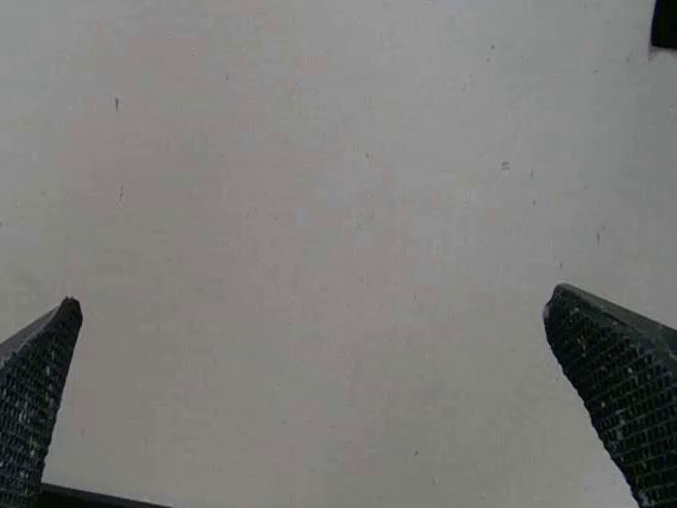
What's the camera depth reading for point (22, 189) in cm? 49.7 centimetres
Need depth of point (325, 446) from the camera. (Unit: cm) 52.2 centimetres
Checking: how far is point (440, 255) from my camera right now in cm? 48.9 centimetres
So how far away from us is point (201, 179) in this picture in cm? 48.8 centimetres
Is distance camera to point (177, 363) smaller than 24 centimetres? no
